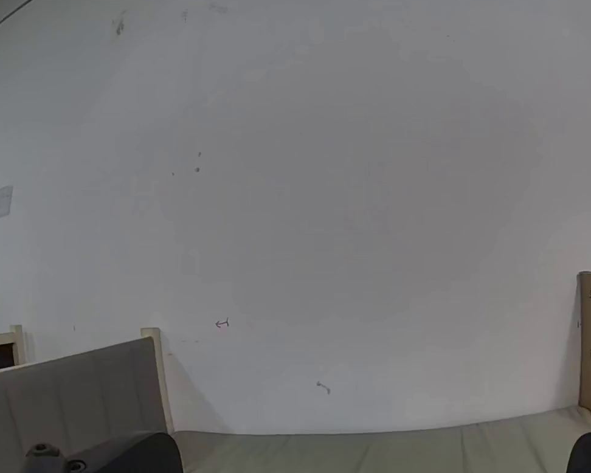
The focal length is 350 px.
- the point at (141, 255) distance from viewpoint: 124.4cm
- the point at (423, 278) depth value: 103.2cm
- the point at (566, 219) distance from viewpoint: 95.0cm
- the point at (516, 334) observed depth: 94.2cm
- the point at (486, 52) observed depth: 108.2cm
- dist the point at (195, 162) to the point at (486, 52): 117.1cm
